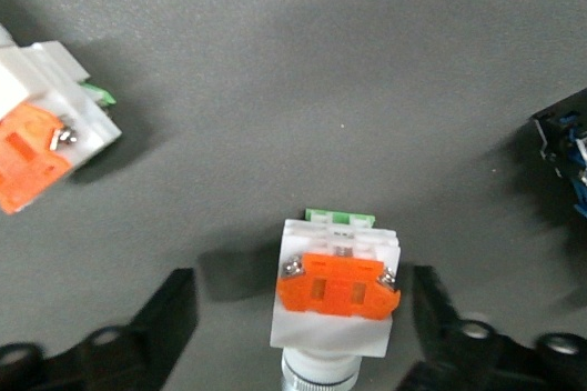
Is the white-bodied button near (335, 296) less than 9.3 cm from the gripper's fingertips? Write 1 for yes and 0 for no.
1

